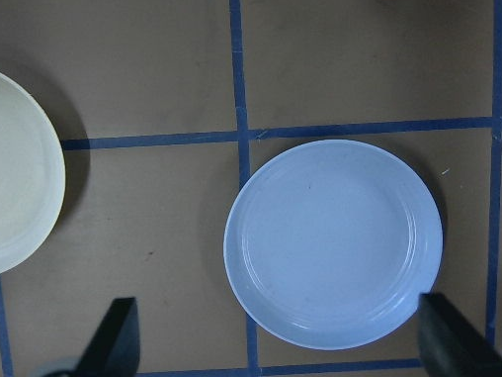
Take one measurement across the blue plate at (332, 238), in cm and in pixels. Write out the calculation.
True size ≈ 20.2 cm
Edge pixels: (271, 332), (394, 155)
Size in the image = √((394 - 271)² + (332 - 155)²) = 216 px
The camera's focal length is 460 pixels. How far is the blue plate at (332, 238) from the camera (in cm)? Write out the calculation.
Depth = focal length × true size / size in the image = 460 × 20.2 / 216 = 43.0 cm
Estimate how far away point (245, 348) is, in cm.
45.9
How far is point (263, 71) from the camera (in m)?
0.424
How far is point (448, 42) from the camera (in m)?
0.422
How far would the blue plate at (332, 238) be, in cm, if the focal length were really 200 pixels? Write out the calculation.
Depth = focal length × true size / size in the image = 200 × 20.2 / 216 = 18.7 cm
